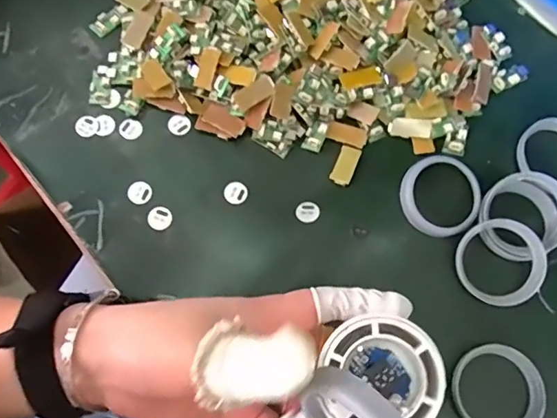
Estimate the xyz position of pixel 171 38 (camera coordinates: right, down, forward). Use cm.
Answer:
(-8.4, -13.4, 39.2)

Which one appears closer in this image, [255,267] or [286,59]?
[255,267]

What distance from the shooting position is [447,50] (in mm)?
407

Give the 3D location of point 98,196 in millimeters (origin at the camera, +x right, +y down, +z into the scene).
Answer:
(-130, -9, 358)

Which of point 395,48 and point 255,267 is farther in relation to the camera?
point 395,48

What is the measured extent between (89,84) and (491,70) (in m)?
0.325

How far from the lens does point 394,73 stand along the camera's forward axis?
392mm

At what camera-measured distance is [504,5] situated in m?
0.436

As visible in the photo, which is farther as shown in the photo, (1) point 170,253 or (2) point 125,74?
(2) point 125,74

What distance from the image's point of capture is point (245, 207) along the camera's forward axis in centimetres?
36.4

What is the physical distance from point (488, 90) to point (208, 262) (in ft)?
0.852

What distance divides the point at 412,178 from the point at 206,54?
0.182 meters

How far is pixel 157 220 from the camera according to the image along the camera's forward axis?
357 millimetres

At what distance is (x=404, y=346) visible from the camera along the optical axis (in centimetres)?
23.0

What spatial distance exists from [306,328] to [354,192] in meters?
0.136

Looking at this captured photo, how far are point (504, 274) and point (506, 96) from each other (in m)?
0.147

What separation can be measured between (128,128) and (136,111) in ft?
0.048

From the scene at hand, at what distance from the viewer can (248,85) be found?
375mm

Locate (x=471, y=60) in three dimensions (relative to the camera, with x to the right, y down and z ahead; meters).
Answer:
(0.160, -0.123, 0.410)

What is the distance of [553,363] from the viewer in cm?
34.6

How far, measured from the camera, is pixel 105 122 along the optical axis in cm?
38.0
